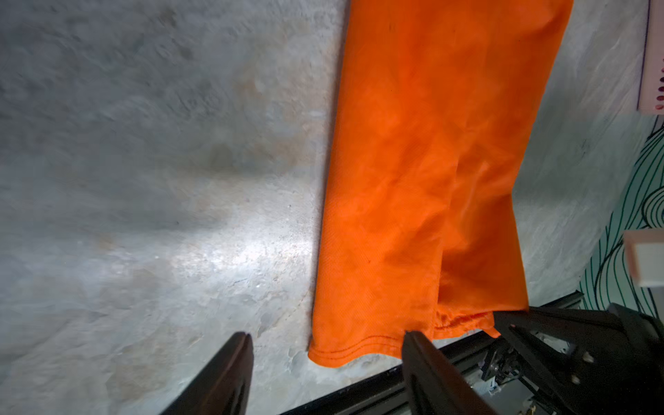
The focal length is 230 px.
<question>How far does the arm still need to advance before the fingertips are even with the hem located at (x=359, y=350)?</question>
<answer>2.7 in</answer>
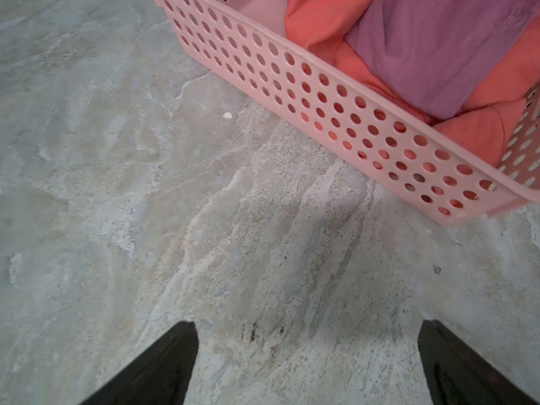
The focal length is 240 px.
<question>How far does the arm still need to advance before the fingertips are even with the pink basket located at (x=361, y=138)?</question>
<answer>4.7 in</answer>
